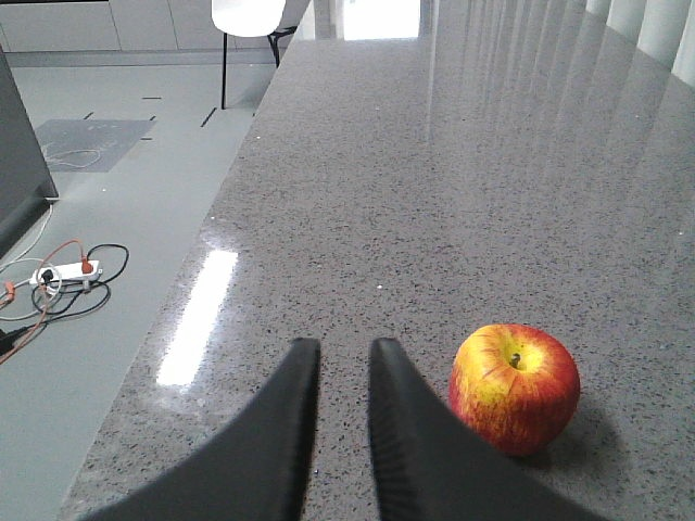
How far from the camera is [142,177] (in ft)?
8.160

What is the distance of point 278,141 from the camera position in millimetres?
717

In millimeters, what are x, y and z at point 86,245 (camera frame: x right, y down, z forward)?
(-980, 4, 2046)

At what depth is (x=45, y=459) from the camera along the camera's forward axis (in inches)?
51.30

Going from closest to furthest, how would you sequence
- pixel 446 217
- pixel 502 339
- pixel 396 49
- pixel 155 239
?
pixel 502 339
pixel 446 217
pixel 396 49
pixel 155 239

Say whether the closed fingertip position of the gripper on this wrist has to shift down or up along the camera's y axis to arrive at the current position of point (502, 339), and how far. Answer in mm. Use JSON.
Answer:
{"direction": "down", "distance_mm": 26}

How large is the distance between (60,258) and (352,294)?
184.9 centimetres

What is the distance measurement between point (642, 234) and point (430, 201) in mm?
204

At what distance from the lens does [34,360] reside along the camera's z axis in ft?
5.133

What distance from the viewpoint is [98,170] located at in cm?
254.6

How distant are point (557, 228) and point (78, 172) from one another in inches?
98.67

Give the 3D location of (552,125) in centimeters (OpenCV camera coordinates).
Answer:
(28.1, -16.3, 73.3)

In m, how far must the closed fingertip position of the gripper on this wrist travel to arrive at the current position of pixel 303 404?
0.030

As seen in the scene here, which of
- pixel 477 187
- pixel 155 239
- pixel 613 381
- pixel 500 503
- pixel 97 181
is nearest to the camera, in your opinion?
pixel 500 503

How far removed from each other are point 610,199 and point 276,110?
479mm

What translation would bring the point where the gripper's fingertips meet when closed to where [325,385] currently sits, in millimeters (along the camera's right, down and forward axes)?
(-14, 68, 254)

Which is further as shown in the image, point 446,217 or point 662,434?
point 446,217

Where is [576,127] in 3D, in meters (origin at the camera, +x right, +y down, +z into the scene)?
(0.309, -0.158, 0.723)

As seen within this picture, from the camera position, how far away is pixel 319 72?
953mm

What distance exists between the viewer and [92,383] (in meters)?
1.490

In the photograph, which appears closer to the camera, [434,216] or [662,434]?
[662,434]

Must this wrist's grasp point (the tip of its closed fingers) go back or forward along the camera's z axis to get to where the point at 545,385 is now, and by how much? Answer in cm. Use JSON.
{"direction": "forward", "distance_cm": 17.0}

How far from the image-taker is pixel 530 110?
777 millimetres

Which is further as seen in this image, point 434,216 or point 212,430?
point 434,216

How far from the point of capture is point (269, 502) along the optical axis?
7.1cm

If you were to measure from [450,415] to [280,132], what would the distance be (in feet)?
2.239

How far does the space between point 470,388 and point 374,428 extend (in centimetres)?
21.0
